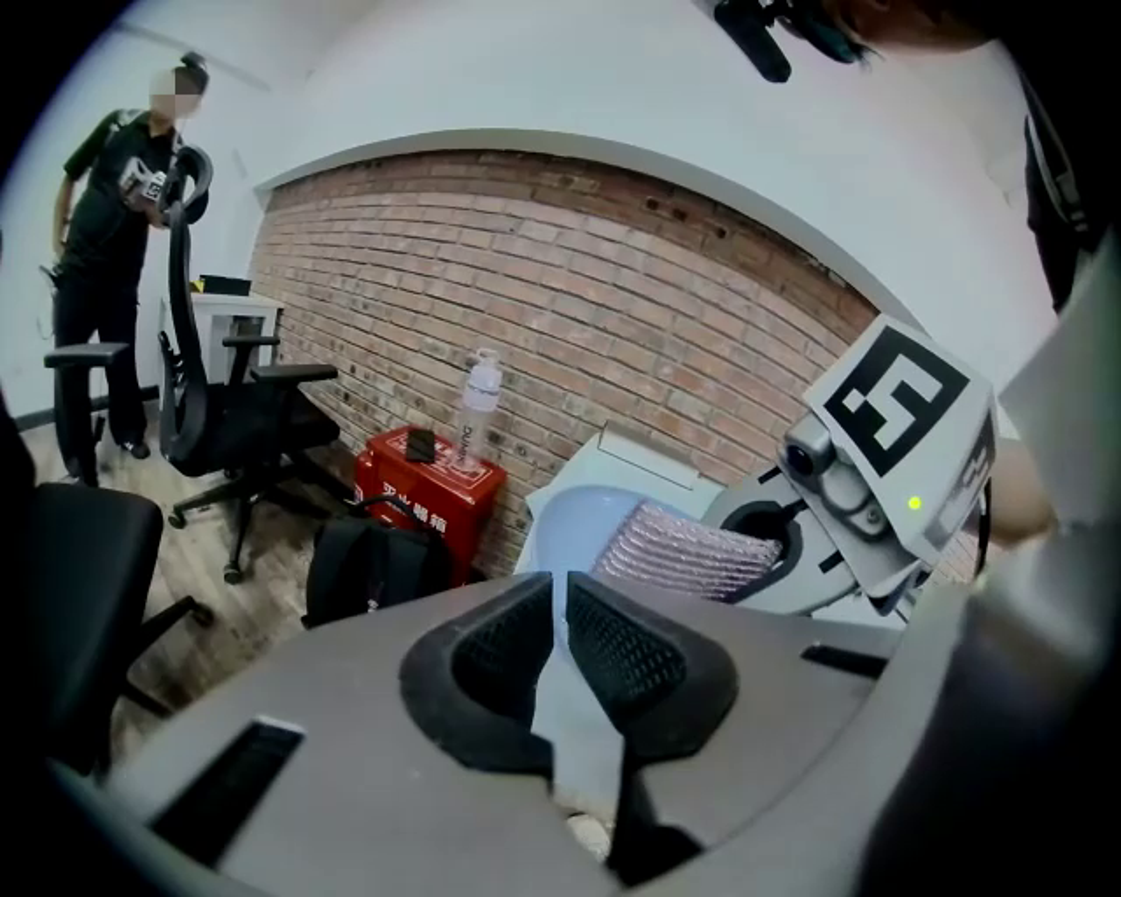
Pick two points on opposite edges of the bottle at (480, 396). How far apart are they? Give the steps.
Actual size ~ 31.1 cm
Endpoints: (464, 469), (491, 351)
Apparent size = sqrt((491 - 464)**2 + (469 - 351)**2) = 121 px
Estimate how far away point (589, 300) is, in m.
0.641
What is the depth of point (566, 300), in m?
0.652
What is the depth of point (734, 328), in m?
0.582
